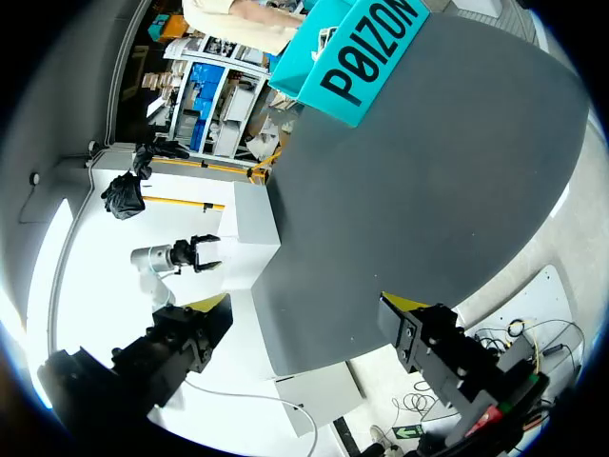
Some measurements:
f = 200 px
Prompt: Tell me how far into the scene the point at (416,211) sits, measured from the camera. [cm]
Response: About 27.9 cm from the camera.

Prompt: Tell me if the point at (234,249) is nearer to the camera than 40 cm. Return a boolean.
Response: false

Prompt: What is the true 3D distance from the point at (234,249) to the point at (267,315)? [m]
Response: Close to 0.290 m.

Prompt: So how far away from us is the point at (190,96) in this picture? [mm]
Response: About 1844 mm.

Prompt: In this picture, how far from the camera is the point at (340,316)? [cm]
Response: The camera is 39.6 cm from the point at (340,316).

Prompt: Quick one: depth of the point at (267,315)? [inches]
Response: It's 27.5 in away.

